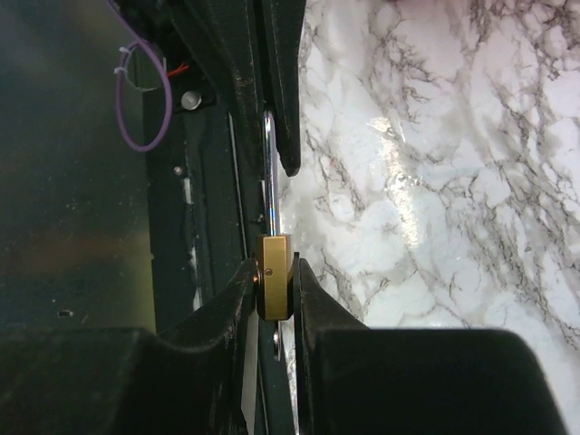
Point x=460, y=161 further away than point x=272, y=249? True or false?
true
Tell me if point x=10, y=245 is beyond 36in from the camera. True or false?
false
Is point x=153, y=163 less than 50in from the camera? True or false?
true
